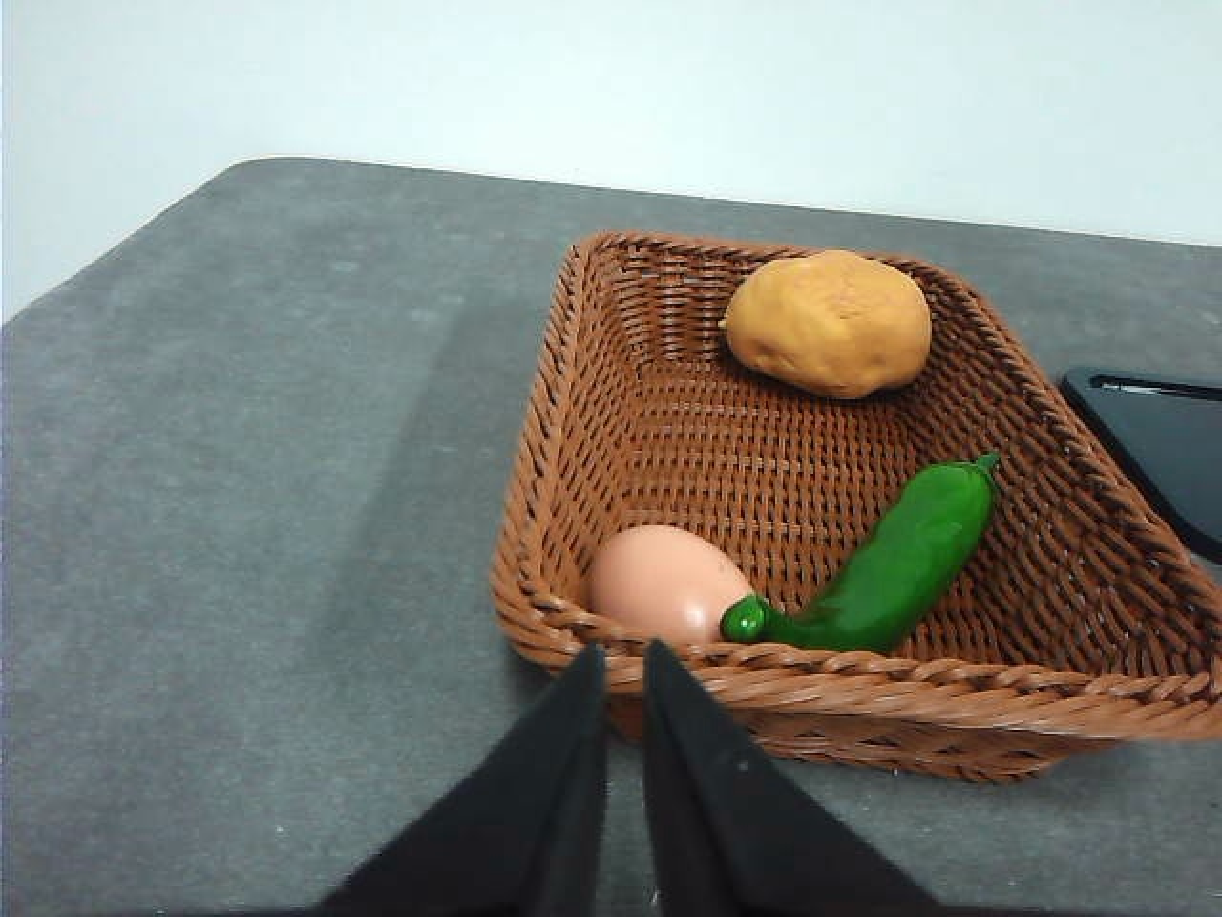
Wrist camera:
Operator: Would a ruler show the orange rounded fruit as wider than 3.1 cm?
Robot: yes
Operator: Which one is less deep in the scene, the orange rounded fruit or the pale egg? Reply in plain English.
Robot: Going with the pale egg.
Operator: What's the camera depth reading for the wicker basket? Reply in plain English.
Robot: Roughly 28.2 cm.
Operator: What distance separates the green pepper from the camera? Reply in plain English.
Robot: 27.8 cm.
